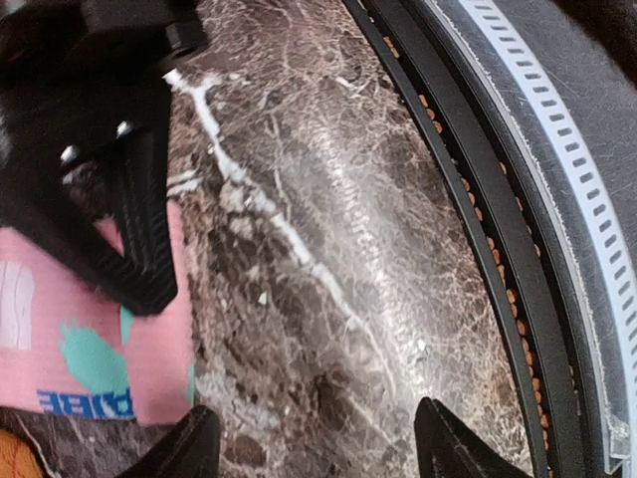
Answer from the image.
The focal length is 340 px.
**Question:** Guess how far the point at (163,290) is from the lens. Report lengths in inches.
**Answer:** 4.5 in

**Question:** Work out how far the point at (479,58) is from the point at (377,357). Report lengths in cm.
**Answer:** 18.4 cm

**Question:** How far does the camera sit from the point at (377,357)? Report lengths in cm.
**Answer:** 13.6 cm

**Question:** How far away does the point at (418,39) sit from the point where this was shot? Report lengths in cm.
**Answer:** 17.6 cm

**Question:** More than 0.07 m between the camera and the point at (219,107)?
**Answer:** yes

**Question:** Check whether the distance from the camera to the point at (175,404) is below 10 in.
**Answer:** yes

